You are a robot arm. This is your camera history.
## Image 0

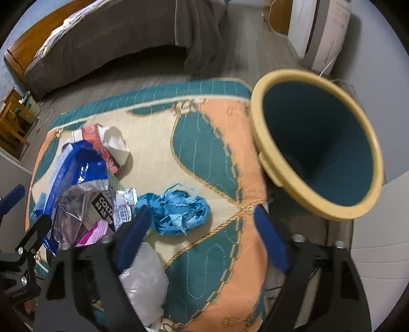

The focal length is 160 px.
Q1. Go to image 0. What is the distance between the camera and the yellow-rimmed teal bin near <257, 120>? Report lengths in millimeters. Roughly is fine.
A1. 170 mm.

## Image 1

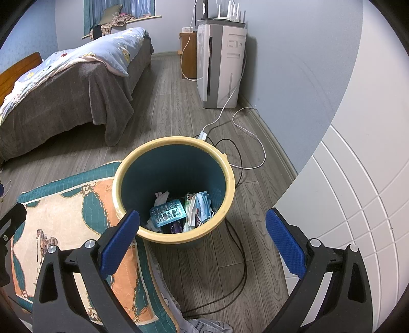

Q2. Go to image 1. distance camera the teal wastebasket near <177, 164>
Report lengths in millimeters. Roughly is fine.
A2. 433 mm.

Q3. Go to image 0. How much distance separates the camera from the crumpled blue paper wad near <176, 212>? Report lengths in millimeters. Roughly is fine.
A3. 137 mm.

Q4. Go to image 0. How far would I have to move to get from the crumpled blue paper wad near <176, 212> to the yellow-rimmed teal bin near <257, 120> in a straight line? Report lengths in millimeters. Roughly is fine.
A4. 133 mm.

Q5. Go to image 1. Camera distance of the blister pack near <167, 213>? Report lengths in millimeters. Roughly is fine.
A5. 423 mm.

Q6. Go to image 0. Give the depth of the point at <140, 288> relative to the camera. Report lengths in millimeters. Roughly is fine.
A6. 100 mm.

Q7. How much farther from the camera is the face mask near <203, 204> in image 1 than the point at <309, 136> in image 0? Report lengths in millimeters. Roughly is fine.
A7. 126 mm.

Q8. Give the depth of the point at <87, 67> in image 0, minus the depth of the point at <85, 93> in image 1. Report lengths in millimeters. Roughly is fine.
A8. 111 mm.

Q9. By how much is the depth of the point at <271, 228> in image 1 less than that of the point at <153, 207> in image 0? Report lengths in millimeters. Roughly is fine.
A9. 39 mm.

